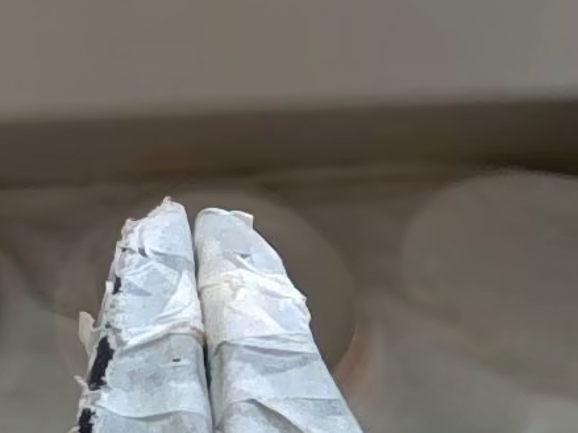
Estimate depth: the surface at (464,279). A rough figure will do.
It's 696 millimeters away.
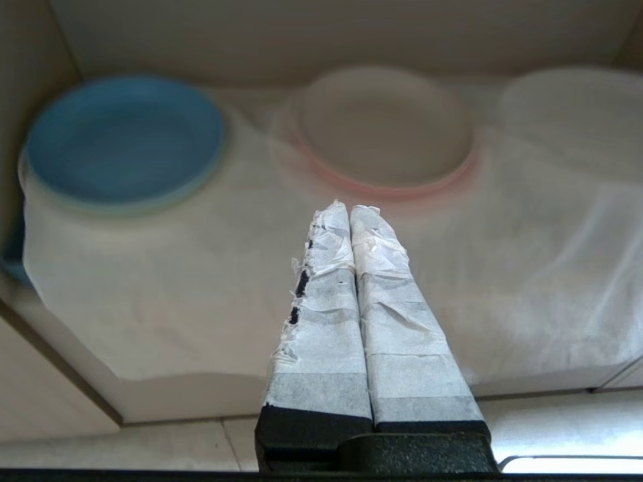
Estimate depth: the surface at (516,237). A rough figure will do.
It's 439 millimeters away.
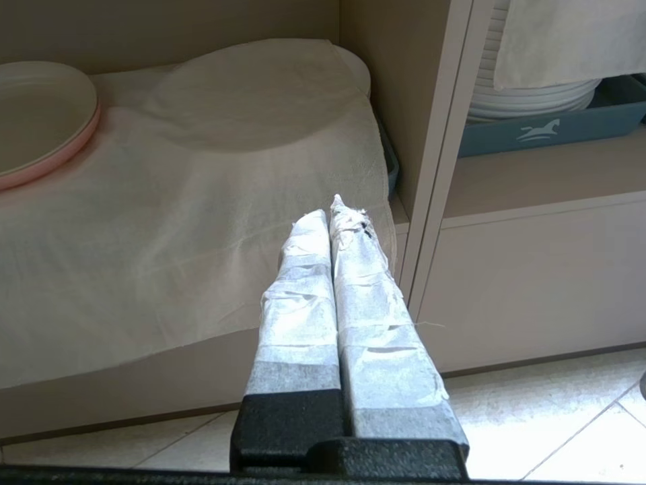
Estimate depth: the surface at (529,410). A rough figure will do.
It's 673 millimeters away.
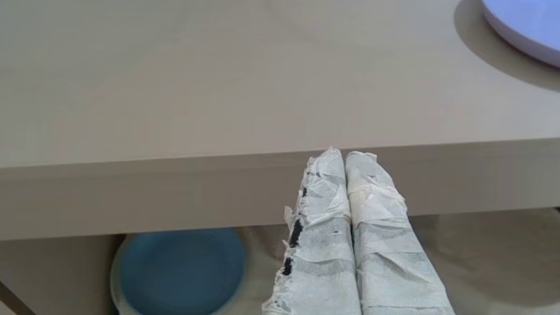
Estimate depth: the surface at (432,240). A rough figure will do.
It's 729 millimeters away.
